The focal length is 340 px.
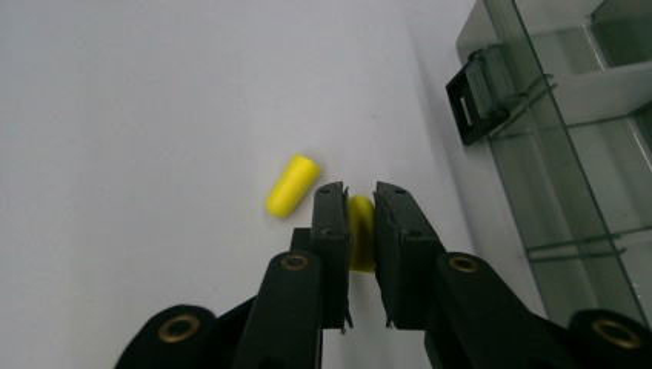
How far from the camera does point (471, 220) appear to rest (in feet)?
0.42

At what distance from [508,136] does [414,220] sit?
0.07 m

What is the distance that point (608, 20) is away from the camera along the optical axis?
14.1 centimetres

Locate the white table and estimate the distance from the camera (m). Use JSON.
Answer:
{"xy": [154, 116], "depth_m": 0.145}

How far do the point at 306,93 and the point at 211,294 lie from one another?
9.1cm

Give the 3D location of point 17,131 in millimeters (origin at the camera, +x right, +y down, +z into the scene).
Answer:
(-134, -23, 144)

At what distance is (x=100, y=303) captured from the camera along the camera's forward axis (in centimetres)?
12.3

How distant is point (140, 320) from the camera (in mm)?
121

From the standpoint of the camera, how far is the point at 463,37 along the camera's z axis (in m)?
0.14

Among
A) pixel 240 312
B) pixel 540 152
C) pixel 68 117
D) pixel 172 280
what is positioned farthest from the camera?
pixel 68 117

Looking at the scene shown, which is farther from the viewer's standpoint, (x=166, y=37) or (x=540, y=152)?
(x=166, y=37)

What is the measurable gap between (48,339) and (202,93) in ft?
0.36

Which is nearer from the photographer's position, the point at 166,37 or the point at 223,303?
the point at 223,303

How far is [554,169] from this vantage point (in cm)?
9.8

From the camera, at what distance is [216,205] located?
13.3 cm

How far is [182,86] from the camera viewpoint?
14.9 centimetres

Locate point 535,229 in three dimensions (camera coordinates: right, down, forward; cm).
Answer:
(7.2, 1.6, 11.4)

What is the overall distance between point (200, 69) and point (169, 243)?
7.8 centimetres
